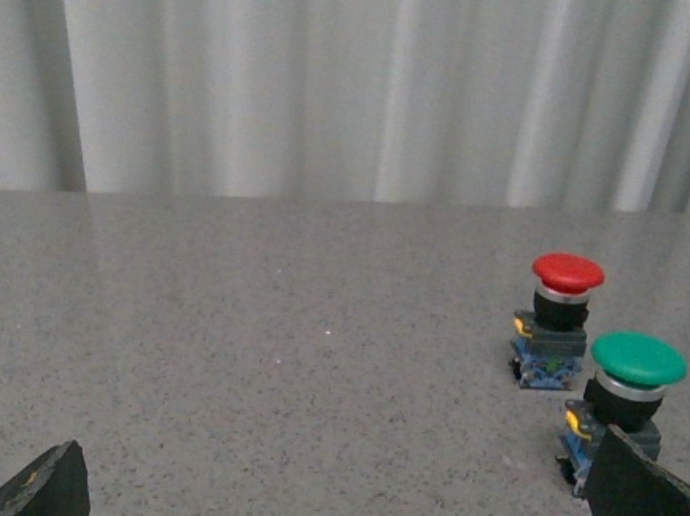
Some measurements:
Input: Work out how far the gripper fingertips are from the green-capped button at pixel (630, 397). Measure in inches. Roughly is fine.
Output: Something like 9 in.
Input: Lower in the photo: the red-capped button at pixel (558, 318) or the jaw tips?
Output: The jaw tips are lower in the photo.
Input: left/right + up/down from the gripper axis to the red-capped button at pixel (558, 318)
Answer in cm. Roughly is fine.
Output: The sideways and vertical offset from the gripper's axis to the red-capped button at pixel (558, 318) is 16 cm to the right and 11 cm down.
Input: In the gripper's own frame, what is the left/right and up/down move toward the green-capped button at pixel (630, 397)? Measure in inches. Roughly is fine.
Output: Move 6 in to the right and 4 in down.
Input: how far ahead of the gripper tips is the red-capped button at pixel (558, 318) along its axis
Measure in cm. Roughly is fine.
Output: Still 24 cm.
